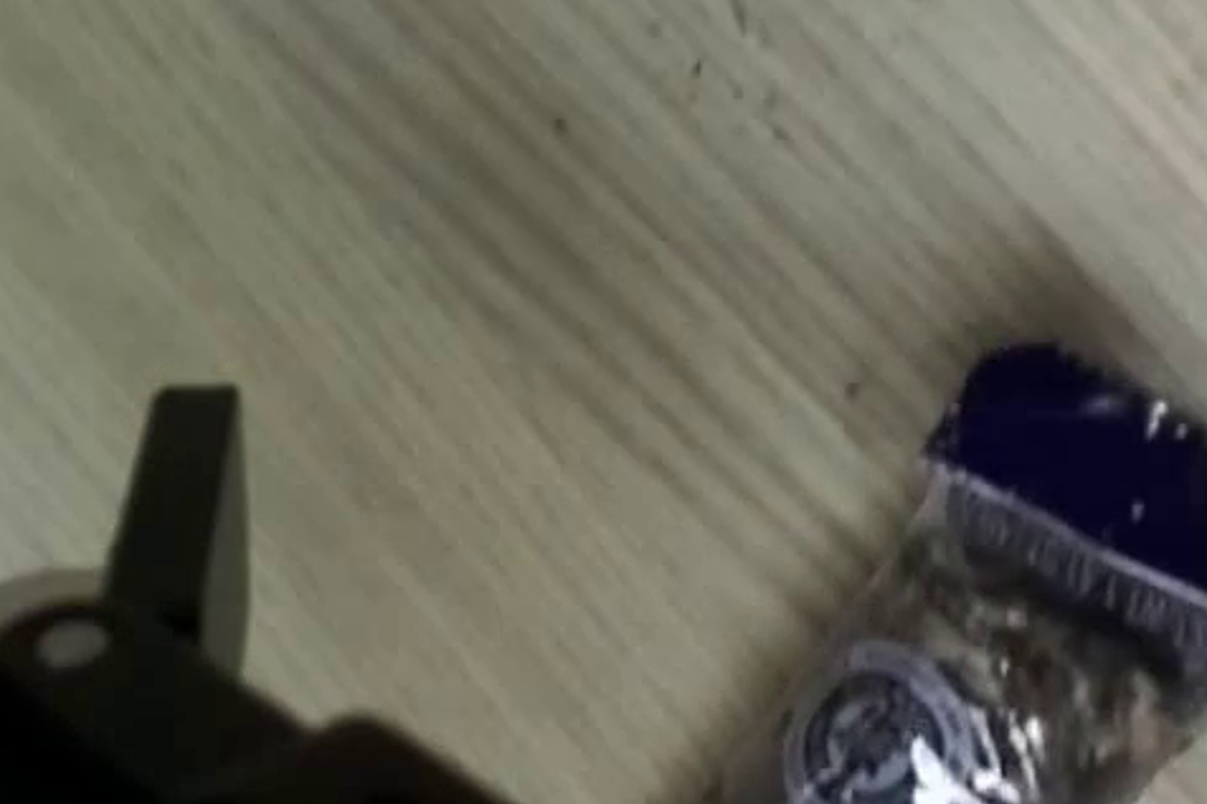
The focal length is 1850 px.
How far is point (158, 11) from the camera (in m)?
0.197
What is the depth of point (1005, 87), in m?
0.193
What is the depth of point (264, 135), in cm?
19.9
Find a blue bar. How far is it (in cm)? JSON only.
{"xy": [985, 668], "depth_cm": 18.5}
